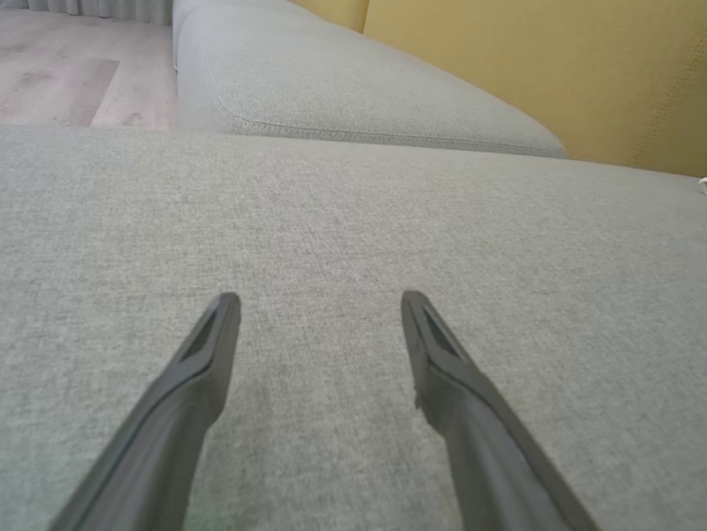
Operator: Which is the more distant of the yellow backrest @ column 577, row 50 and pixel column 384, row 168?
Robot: yellow backrest @ column 577, row 50
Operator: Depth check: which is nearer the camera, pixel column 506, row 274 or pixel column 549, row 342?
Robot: pixel column 549, row 342
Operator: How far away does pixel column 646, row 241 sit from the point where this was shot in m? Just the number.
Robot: 0.235
